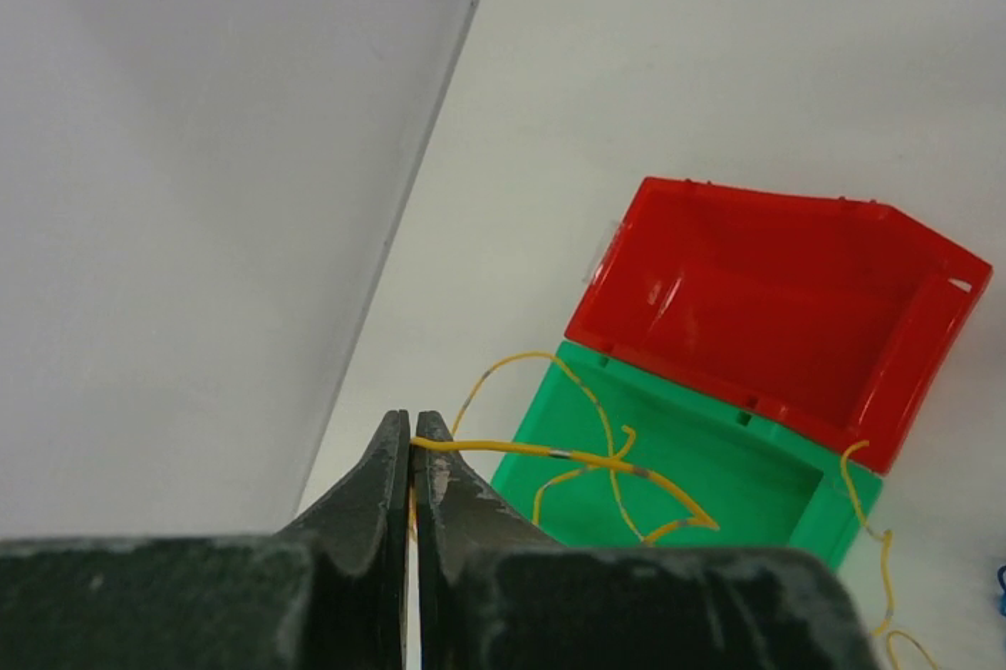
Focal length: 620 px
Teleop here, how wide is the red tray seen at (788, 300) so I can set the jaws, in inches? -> It's about 4.7in across.
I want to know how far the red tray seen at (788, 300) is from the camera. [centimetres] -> 39.0cm, roughly.
